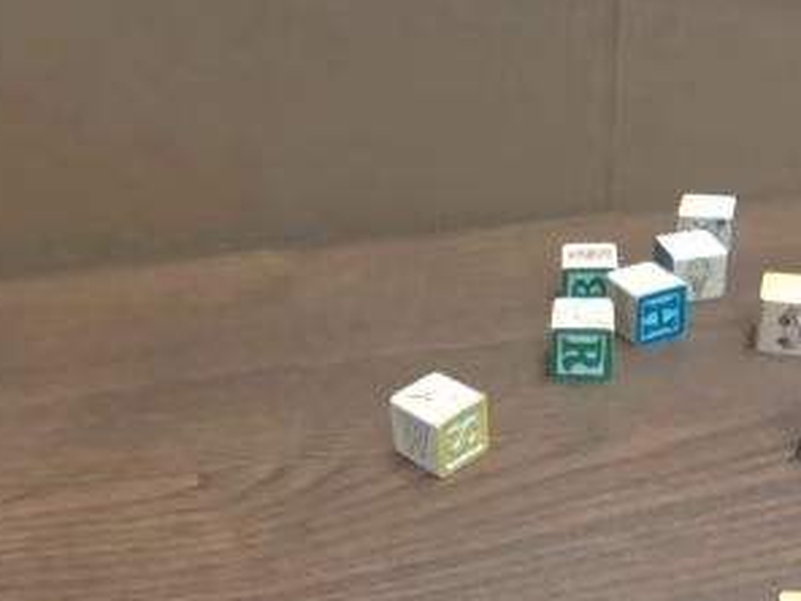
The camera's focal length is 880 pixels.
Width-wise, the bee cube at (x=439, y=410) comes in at 4.2 cm.
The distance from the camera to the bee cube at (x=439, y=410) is 37.7 cm.
